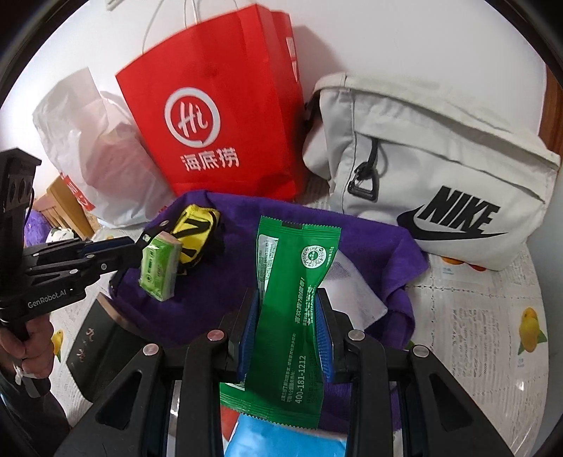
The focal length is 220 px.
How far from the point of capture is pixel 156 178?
33.0 centimetres

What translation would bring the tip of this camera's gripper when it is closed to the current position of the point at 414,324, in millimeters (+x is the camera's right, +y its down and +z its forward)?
(110, 37, 24)

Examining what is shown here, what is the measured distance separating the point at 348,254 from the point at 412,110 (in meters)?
0.166

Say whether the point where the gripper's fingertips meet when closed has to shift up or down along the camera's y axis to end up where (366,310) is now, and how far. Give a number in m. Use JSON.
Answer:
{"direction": "down", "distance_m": 0.020}

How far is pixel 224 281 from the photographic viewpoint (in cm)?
24.2

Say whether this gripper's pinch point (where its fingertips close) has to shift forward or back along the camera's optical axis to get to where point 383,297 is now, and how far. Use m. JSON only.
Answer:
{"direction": "forward", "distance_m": 0.048}

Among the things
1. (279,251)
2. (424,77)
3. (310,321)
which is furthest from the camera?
(424,77)

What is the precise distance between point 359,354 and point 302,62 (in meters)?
0.346

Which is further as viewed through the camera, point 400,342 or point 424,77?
point 424,77

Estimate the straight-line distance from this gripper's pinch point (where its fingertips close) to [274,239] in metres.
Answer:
0.038

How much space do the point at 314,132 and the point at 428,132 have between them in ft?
0.461

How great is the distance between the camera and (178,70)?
6.64 inches

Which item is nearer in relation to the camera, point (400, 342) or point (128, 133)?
point (400, 342)

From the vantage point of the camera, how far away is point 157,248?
0.702 feet

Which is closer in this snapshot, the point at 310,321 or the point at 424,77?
the point at 310,321

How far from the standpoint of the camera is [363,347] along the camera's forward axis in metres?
0.068

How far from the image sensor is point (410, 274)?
180 millimetres

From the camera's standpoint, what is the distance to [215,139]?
0.790ft

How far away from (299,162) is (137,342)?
30.3 cm

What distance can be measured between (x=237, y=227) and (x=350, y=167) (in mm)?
167

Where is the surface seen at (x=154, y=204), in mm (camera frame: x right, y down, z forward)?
(-241, -64, 341)

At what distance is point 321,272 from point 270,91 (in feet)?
0.613

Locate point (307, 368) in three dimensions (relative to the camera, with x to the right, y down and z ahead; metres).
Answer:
(0.011, 0.064, 0.094)

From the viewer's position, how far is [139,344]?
182 millimetres

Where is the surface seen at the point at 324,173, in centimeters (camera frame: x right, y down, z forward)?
(4.9, -8.4, 26.3)

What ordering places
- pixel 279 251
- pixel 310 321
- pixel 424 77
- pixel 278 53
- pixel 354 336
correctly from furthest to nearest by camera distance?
pixel 424 77, pixel 278 53, pixel 279 251, pixel 310 321, pixel 354 336

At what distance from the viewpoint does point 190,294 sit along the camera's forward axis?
236mm
